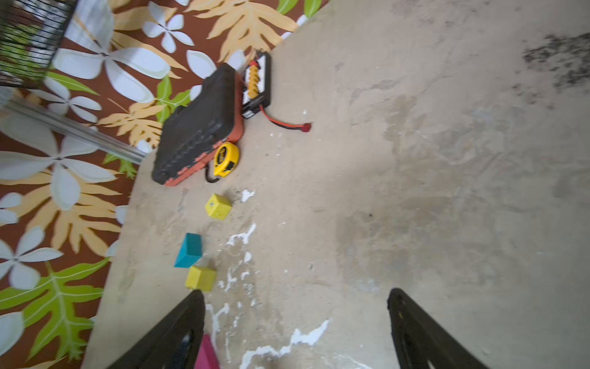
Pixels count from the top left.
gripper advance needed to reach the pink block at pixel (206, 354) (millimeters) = 93
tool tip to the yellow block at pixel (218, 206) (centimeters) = 28.7
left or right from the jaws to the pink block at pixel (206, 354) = left
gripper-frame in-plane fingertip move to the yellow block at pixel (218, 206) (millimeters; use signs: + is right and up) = [-125, -103]
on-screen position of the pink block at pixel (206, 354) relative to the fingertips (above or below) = below
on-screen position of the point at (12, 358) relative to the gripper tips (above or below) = below
